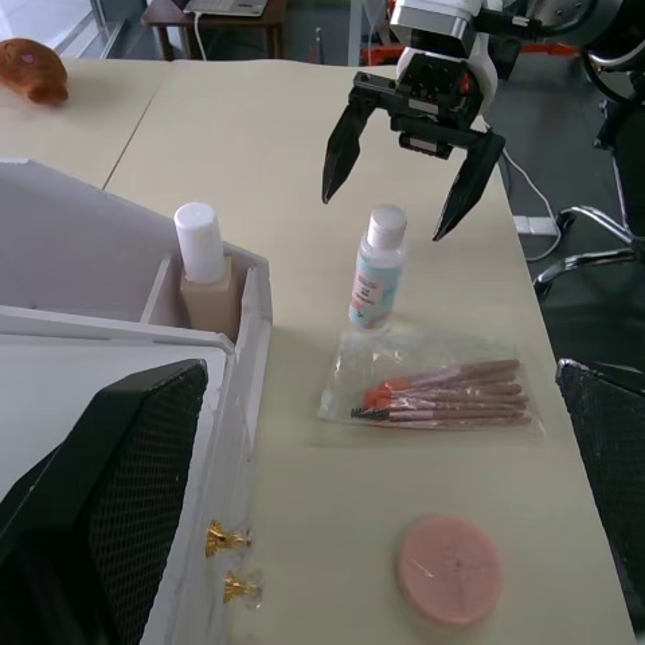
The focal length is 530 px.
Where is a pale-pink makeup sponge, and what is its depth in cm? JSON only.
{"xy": [448, 563], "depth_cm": 28.0}
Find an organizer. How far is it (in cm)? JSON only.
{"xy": [15, 336], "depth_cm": 23.1}
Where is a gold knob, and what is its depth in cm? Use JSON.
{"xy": [218, 538], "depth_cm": 20.1}
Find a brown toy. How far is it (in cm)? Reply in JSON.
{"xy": [24, 66], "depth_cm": 57.3}
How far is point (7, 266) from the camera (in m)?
0.319
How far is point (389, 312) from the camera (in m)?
0.393
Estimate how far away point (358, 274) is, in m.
0.373
